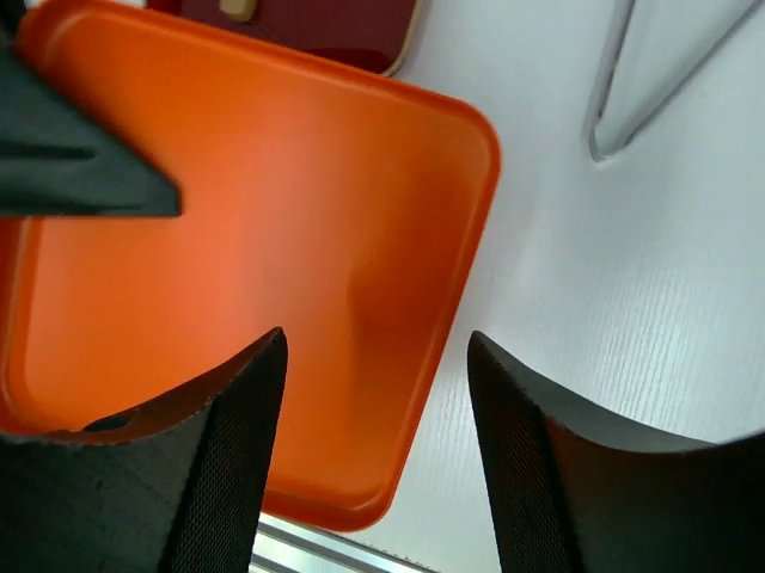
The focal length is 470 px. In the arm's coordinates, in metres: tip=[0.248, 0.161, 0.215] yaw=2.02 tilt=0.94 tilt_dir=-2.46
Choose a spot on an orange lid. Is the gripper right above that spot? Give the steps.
Orange lid: pixel (336, 182)
Going straight down, the gripper lands at: (411, 333)
Gap right in the image ≈ -0.025 m
Gap up in the image ≈ 0.060 m
Image right, in the arm's axes = (cos(yaw), sin(yaw)) = (cos(2.02), sin(2.02)) = (-0.434, 0.901)
Image up, in the arm's axes = (-sin(yaw), cos(yaw)) = (-0.901, -0.434)
Move = gap right × image right + gap up × image up = -0.025 × (-0.434, 0.901) + 0.060 × (-0.901, -0.434) = (-0.043, -0.049) m
New position = tip + move = (0.248, 0.161) + (-0.043, -0.049) = (0.205, 0.112) m
Distance to move = √((-0.043)² + (-0.049)²) = 0.065 m
Lined up (within 0.02 m)? 0.065 ≥ 0.02, so no
